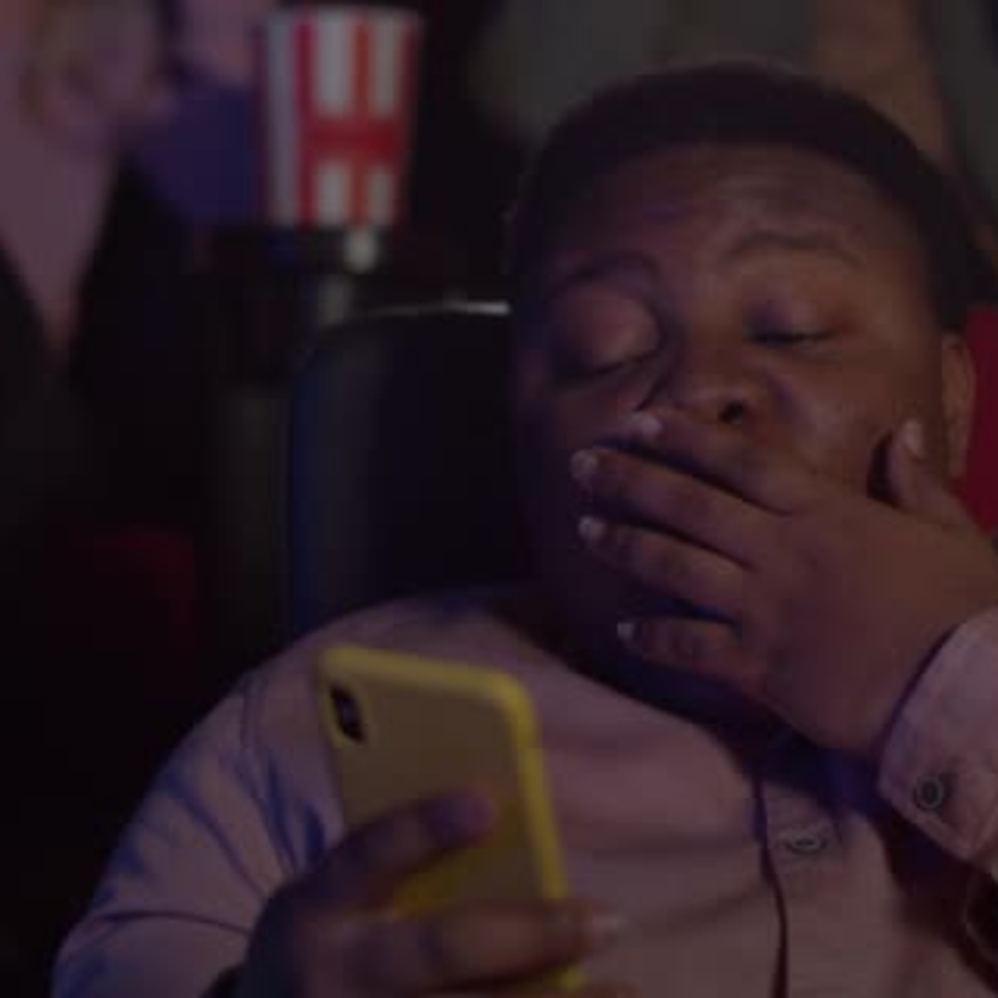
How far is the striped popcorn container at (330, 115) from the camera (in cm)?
207.8
